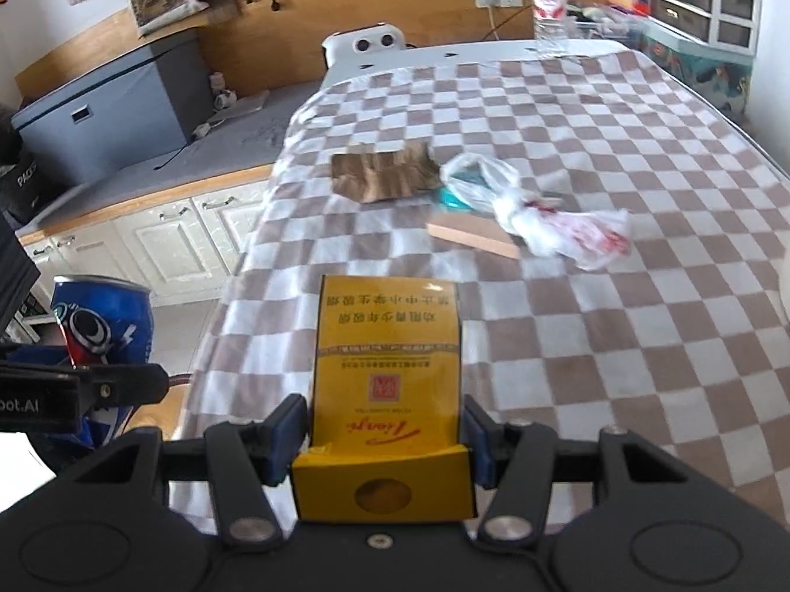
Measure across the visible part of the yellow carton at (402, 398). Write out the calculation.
Real span ≈ 4.4 cm
Endpoints: (313, 399), (459, 398)
Span in the image = √((459 − 313)² + (399 − 398)²) = 146 px
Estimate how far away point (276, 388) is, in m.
0.307
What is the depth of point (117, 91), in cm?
109.5
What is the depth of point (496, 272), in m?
0.352
